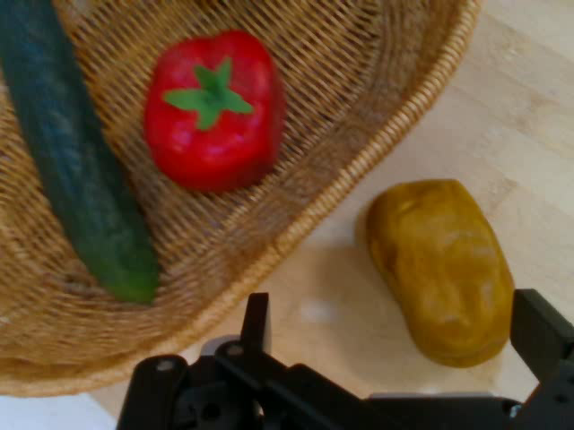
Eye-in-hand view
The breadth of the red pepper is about 70 millimetres.
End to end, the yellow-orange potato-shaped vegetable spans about 90 millimetres.
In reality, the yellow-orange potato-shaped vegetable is 53 millimetres wide.
